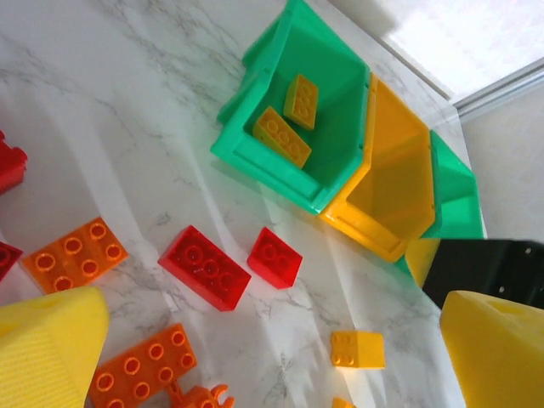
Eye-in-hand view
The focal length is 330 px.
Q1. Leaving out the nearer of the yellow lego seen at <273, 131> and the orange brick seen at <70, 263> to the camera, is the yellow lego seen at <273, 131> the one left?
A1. yes

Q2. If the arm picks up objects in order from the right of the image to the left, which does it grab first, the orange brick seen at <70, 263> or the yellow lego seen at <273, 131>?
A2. the yellow lego

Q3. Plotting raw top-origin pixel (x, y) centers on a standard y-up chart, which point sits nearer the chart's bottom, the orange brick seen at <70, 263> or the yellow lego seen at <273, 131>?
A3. the yellow lego

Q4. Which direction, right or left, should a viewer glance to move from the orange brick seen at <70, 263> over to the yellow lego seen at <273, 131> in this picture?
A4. right

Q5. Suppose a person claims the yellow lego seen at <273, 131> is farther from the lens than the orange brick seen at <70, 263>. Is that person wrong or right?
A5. right

